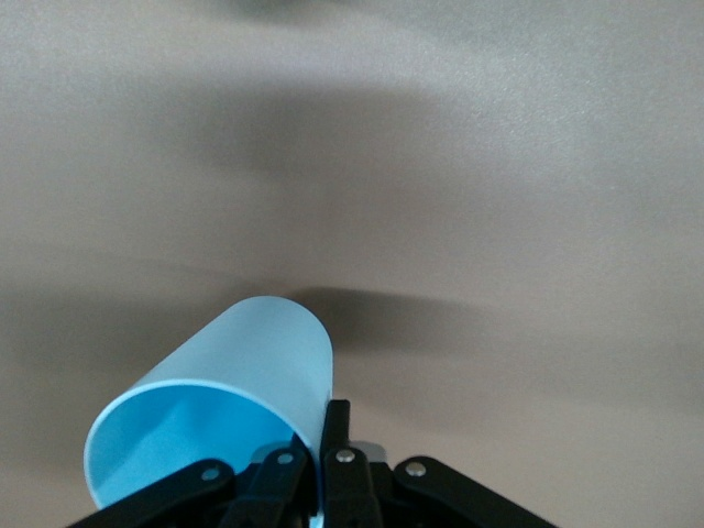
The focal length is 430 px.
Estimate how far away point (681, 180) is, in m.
0.178
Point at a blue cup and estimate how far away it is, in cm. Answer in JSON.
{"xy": [248, 384], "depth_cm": 12.5}
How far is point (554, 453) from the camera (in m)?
0.231
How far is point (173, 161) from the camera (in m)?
0.197
